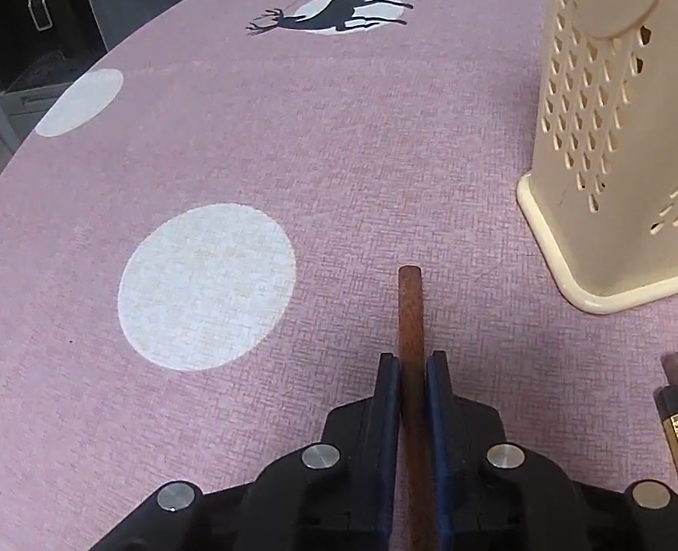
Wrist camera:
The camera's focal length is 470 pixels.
The direct distance between the surface at (200,434) and the pink dotted tablecloth at pixel (229,133) works out to 0.14 meters.
From the surface at (530,328) to the surface at (310,25) it is 0.23 meters.
In this photo, of the pink dotted tablecloth at pixel (229,133) and the brown wooden chopstick at pixel (412,323), the more distant one is the pink dotted tablecloth.
